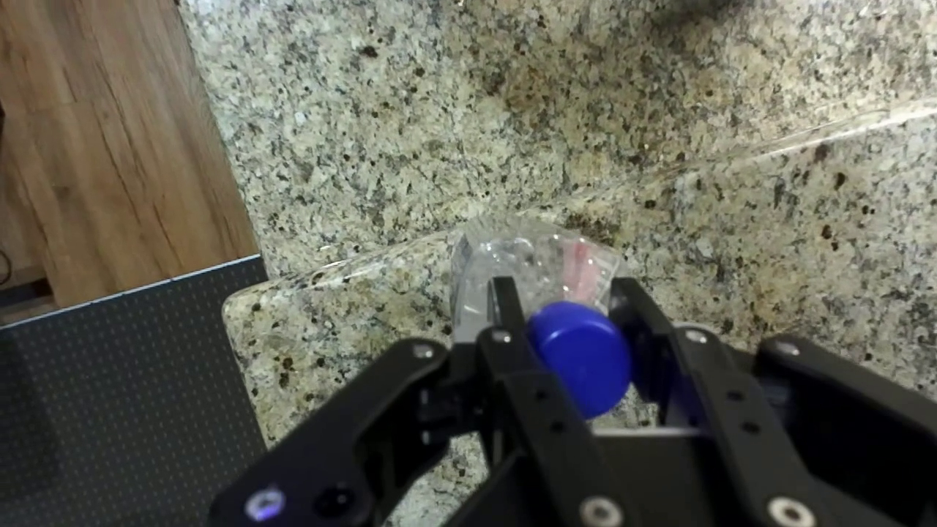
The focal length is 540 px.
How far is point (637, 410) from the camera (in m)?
0.37
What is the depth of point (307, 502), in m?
0.08
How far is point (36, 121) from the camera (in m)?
1.18
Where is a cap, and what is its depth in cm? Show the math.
Location: (582, 359)
Edge pixels: (549, 304), (621, 398)
Span in pixels = sqrt((621 - 549)**2 + (398 - 304)**2) = 118 px
Physical span ~ 3.2 cm
Distance = focal length * physical span / span in pixels = 540 * 3.2 / 118 = 14.6 cm
